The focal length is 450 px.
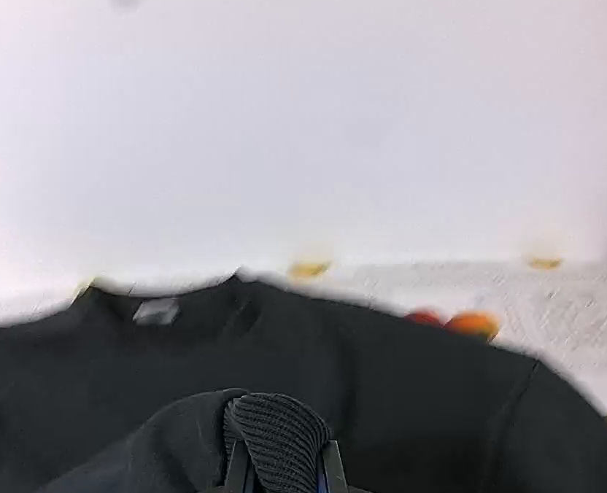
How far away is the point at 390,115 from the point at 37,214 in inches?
14.85

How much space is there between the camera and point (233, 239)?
452 mm

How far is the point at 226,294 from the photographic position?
1.318 ft

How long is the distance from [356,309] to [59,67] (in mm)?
361

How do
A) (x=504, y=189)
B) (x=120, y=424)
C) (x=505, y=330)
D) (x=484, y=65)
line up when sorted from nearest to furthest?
(x=120, y=424) → (x=505, y=330) → (x=484, y=65) → (x=504, y=189)

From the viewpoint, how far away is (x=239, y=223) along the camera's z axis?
1.463 ft

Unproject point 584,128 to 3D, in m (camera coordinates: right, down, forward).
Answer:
(0.286, -0.136, 0.390)

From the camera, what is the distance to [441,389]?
0.919 ft

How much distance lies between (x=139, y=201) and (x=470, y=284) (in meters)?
0.328

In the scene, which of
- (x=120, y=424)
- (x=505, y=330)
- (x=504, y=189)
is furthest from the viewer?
(x=504, y=189)

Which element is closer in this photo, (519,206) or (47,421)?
(47,421)

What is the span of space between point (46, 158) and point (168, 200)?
0.468ft

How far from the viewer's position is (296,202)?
43.6 centimetres

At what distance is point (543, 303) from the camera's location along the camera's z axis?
35.3 centimetres

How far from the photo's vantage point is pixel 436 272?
41.8cm

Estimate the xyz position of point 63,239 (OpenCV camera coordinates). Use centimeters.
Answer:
(-26.4, -1.8, 45.0)

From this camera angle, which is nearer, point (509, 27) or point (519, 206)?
point (509, 27)

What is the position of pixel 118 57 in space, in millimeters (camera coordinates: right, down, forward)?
(-165, -182, 368)

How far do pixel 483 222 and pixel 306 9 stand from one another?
268 millimetres

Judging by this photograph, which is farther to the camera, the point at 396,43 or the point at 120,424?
the point at 396,43

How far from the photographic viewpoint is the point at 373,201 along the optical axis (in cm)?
43.4

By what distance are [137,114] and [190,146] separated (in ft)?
0.200

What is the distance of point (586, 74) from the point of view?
365 millimetres
